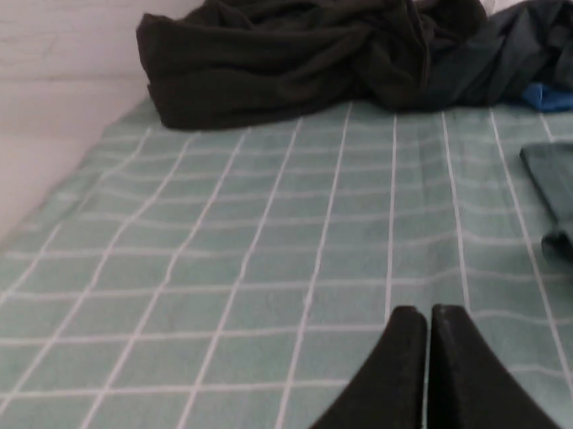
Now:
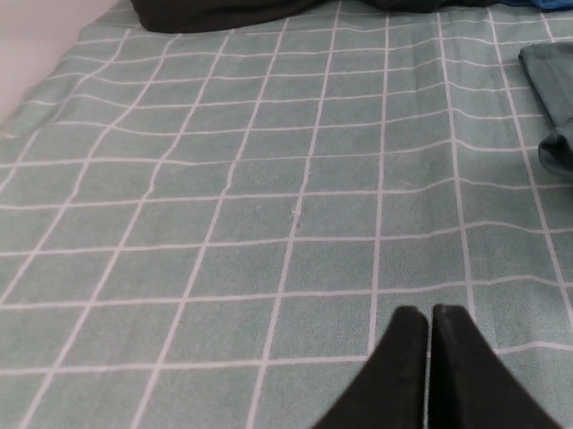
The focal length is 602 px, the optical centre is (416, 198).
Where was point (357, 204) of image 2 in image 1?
[366, 294]
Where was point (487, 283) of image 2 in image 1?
hidden
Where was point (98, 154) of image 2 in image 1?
[118, 245]
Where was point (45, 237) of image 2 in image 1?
[63, 325]
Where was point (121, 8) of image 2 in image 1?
[144, 108]
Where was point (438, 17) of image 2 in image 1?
[443, 117]
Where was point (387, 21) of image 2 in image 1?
[395, 120]
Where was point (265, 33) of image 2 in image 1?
[279, 132]
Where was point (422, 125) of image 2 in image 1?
[429, 218]
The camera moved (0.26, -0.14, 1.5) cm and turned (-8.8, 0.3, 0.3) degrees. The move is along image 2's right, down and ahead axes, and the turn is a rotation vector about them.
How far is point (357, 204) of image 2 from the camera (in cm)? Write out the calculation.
Same point in image 1: (366, 294)
Lens distortion: small
Corrected for the turn = (366, 294) rotated by (8.8, -0.3, -0.3) degrees = (364, 201)
Disparity in x = 364 - 357 = 7 px, too small to triangulate
Estimated depth ≈ 34.9 cm
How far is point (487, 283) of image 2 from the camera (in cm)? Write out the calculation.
Same point in image 1: hidden, so can't triangulate
Estimated depth ≈ 29.6 cm
